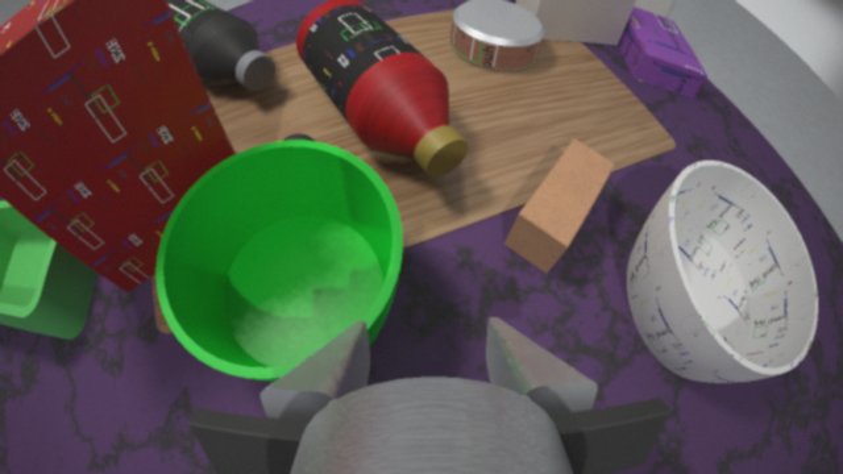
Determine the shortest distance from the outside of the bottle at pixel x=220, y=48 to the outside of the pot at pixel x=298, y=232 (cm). 10.9 cm
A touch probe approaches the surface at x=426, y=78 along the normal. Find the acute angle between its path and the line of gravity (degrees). 39 degrees
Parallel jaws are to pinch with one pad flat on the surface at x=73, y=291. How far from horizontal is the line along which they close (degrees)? 0 degrees
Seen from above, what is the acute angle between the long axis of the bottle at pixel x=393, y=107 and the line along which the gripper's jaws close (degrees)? 58 degrees
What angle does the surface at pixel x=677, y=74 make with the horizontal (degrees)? 90 degrees
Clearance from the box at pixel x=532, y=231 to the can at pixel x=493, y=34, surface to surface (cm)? 11.2 cm
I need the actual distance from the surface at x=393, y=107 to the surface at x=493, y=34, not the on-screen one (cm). 14.4 cm
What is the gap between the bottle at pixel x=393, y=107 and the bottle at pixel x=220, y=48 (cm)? 2.1 cm
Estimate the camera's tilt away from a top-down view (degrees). 28 degrees
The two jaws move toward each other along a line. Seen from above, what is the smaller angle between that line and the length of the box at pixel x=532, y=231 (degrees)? 51 degrees
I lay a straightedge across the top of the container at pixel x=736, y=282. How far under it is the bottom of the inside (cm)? 6.1 cm
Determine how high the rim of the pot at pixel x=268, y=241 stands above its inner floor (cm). 5.6 cm
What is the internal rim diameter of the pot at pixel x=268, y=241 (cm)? 10.8 cm
